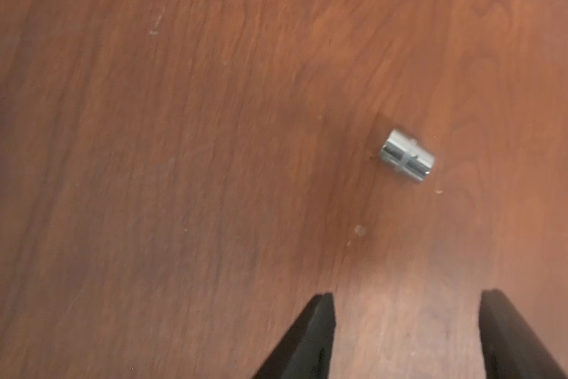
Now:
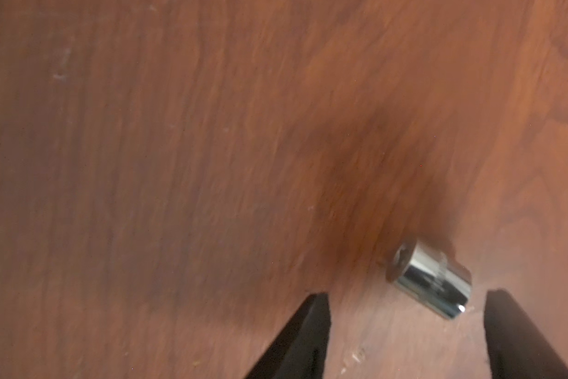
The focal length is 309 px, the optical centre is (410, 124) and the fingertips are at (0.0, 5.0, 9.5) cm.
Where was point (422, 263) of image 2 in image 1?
[397, 141]
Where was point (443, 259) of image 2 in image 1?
[412, 141]
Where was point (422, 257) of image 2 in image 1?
[397, 137]
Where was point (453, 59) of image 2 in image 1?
[407, 19]
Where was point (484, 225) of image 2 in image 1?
[442, 128]
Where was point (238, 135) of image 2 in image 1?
[269, 68]
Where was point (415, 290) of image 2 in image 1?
[392, 158]
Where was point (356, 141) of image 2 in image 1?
[348, 71]
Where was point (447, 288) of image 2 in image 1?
[416, 162]
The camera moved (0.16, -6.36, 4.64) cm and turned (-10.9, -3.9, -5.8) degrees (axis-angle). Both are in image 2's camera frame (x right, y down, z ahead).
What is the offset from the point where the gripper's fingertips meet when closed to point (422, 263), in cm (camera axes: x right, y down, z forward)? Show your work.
In image 1: (397, 141)
Lens distortion: small
Without the rotation = (397, 141) rotated by (10.9, 3.9, 5.8) degrees = (419, 82)
Parallax in y = 82 - 263 = -181 px
Pixels from centre = 82 - 124 = -42 px
Depth = (focal length × move down - pixels from centre × move ahead) / parallax = (309 × (-6.36) - (-42) × 4.64) / (-181) = (-1965.24 - (-194.88)) / (-181) = -1770.36 / (-181) = 9.8 cm
Right of the camera ≈ 0.4 cm
Down from the camera ≈ 4.1 cm
Offset = (right, down, depth) - fingertips = (0.4, 4.1, 9.8) - (0.0, 5.0, 9.5) = (0.4, -0.9, 0.3) cm
Between the fingers? maybe
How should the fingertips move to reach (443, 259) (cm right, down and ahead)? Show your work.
In image 1: (412, 141)
Lens distortion: small
Without the rotation = (412, 141) rotated by (10.9, 3.9, 5.8) degrees = (434, 83)
Parallax in y = 83 - 259 = -176 px
Pixels from centre = 83 - 124 = -41 px
Depth = (focal length × move down - pixels from centre × move ahead) / parallax = (309 × (-6.36) - (-41) × 4.64) / (-176) = (-1965.24 - (-190.24)) / (-176) = -1775 / (-176) = 10.1 cm
Right of the camera ≈ 1.1 cm
Down from the camera ≈ 4.1 cm
Offset = (right, down, depth) - fingertips = (1.1, 4.1, 10.1) - (0.0, 5.0, 9.5) = (1.1, -0.9, 0.6) cm
Between the fingers? maybe
